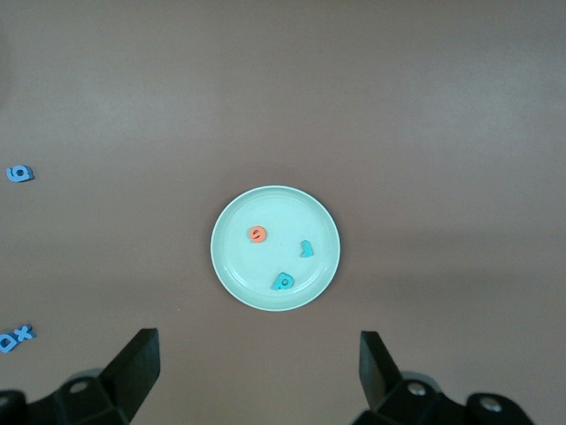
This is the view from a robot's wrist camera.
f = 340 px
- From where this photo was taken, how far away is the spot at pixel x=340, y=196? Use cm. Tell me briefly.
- Around 53.5 centimetres.
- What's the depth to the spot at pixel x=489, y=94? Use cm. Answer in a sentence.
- It's roughly 50.8 centimetres from the lens.
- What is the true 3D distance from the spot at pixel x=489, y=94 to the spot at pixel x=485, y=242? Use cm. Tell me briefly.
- 22.8 centimetres or so.
